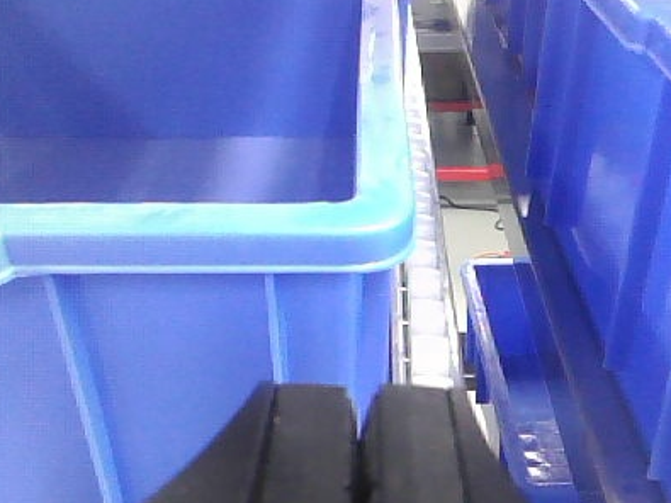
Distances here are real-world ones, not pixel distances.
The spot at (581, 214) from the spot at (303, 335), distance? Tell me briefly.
I'd say 10.1 inches.
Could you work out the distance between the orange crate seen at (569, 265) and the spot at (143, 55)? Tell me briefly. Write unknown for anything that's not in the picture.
unknown
